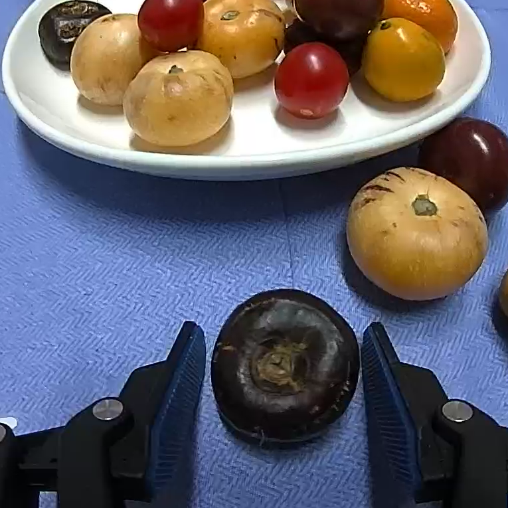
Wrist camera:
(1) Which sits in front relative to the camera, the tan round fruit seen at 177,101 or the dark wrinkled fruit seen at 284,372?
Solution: Going with the dark wrinkled fruit.
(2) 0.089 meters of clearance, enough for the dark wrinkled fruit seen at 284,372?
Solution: yes
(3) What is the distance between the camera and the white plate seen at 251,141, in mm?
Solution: 163 millimeters from the camera.
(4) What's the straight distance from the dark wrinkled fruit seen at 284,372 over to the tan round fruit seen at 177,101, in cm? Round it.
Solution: The distance is about 10 centimeters.
